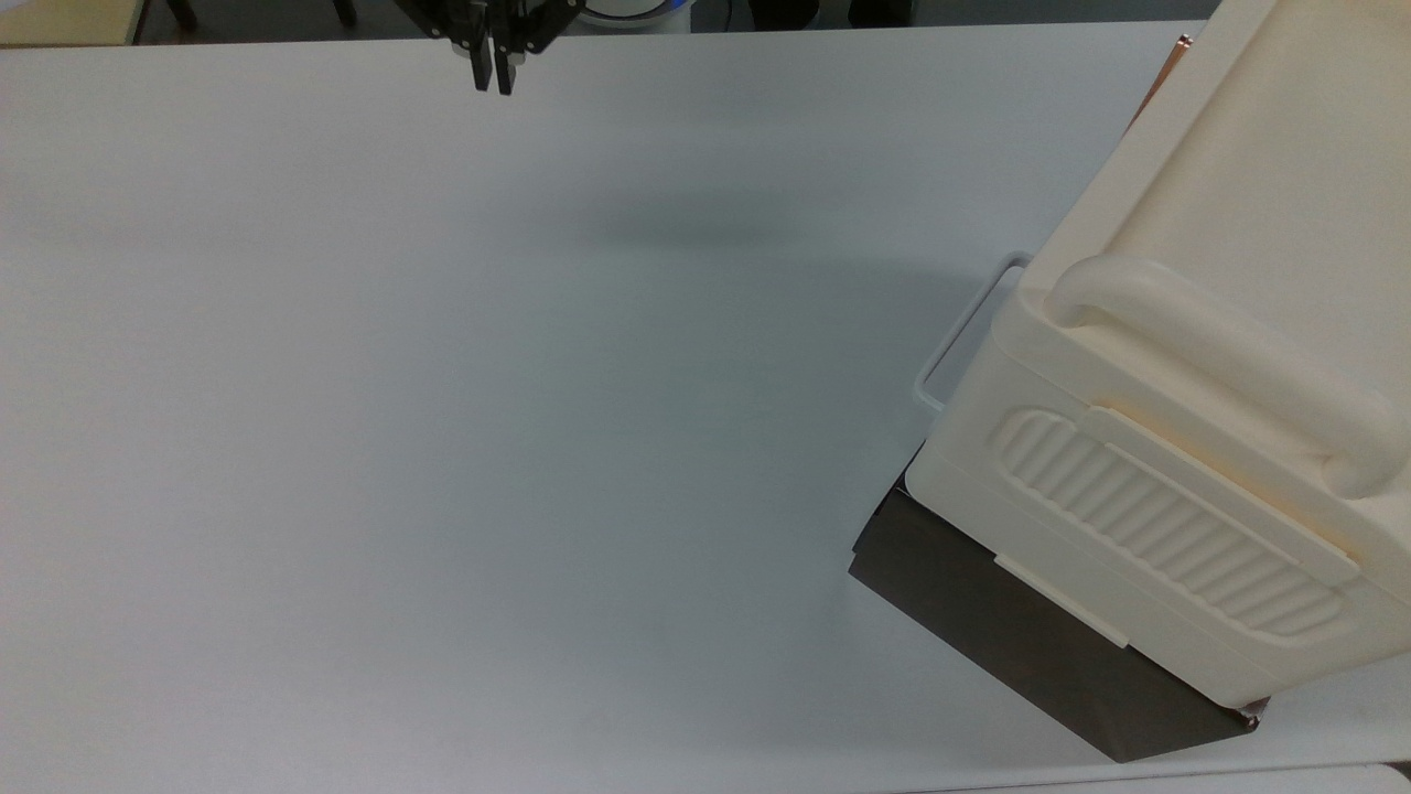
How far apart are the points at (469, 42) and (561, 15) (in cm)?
6.9
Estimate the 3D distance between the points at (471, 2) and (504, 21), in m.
0.022
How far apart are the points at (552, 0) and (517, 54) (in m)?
0.061
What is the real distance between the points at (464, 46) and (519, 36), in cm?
3.6
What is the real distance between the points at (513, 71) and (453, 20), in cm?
5.6
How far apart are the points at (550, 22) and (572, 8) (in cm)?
2.0
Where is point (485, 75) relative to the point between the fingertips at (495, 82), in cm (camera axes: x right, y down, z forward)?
-0.5, -0.2, -0.8
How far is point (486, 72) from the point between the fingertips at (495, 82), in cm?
1.1
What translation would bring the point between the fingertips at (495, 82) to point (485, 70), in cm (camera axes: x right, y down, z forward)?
-0.4, -0.5, -1.0
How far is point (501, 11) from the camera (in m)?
0.588
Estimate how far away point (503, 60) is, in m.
0.631
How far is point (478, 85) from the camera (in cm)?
65.4
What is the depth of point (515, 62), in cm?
63.7
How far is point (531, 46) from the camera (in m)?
0.615
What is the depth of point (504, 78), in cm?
64.6
